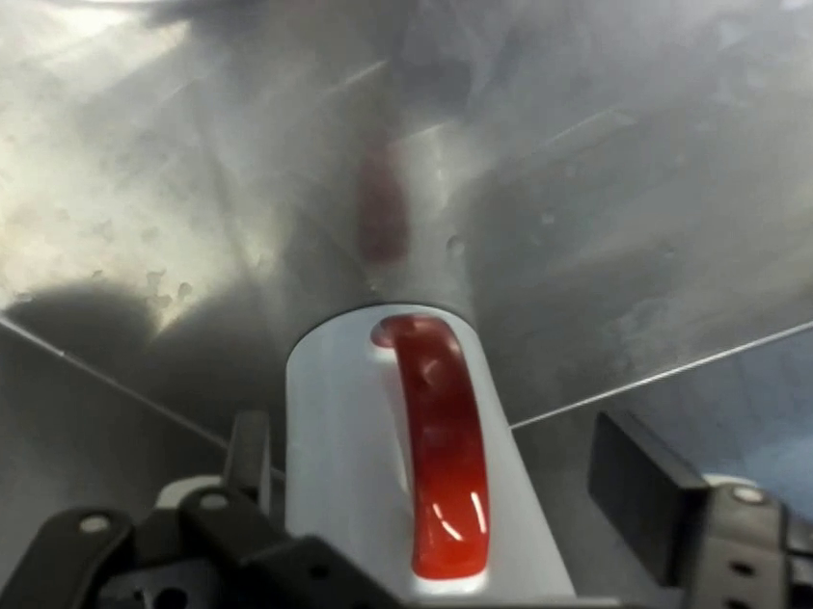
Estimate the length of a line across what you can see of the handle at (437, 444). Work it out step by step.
Physical size ≈ 7.0 cm
Opposite edges: (414, 315), (461, 577)
Size in pixels = √((461 − 414)² + (577 − 315)²) = 266 px
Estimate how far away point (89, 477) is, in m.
0.23
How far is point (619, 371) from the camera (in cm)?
28.0
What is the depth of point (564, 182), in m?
0.20
